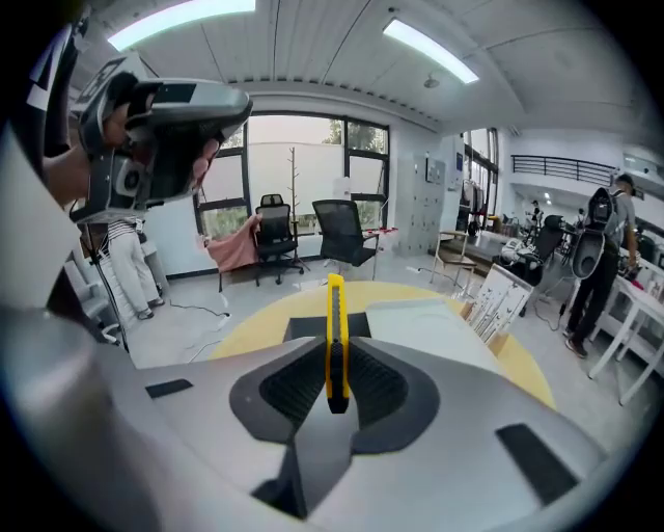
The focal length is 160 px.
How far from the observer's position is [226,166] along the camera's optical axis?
81.49 inches

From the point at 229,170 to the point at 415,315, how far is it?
3094 millimetres

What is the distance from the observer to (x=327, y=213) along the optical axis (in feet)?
4.56

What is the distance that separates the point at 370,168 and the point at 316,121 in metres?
1.36

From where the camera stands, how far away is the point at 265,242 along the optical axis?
234.6 cm

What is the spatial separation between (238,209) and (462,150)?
5275mm

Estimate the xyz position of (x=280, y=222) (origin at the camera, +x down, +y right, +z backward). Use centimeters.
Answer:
(-60.7, -82.7, -231.6)

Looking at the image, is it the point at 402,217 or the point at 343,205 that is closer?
the point at 343,205

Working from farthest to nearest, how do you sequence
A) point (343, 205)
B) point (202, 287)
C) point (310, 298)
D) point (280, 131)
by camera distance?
1. point (280, 131)
2. point (202, 287)
3. point (343, 205)
4. point (310, 298)

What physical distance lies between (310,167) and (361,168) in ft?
3.27

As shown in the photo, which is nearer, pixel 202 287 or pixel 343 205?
pixel 343 205

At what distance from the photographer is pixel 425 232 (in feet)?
9.11

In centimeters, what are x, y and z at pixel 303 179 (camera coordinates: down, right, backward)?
(-145.6, -53.9, -254.5)

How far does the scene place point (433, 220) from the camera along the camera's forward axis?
8.975ft

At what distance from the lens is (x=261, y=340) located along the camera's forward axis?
0.24 meters

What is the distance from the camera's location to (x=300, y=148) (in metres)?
2.33

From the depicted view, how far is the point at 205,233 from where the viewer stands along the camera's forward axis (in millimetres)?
2291
